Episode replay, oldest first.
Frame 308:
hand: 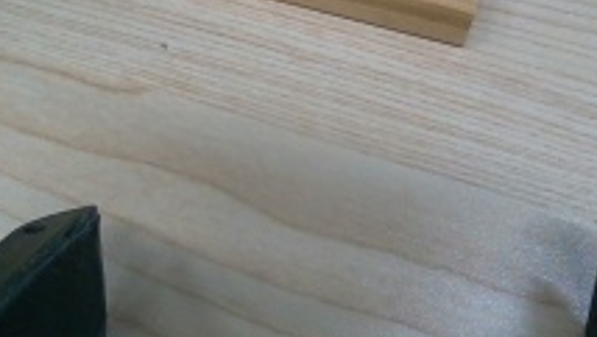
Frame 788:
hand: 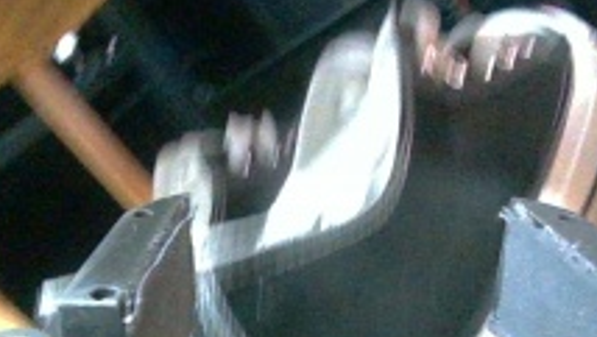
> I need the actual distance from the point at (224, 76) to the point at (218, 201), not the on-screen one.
1.50 m.
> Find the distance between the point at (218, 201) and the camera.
0.24 m.
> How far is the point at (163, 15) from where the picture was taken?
1.68 m.
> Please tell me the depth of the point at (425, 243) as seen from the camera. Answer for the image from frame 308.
0.11 m.
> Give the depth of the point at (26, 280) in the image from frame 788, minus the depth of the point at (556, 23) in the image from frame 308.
1.46 m.
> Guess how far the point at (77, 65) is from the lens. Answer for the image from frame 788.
1.67 m.
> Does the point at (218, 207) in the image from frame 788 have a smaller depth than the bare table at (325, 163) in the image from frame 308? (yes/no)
No.
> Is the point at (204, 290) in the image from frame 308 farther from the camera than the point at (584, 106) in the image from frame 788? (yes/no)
No.
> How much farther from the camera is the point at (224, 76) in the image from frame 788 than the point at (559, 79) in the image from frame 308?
1.58 m.
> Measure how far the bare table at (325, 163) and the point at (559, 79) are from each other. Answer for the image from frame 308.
0.05 m.
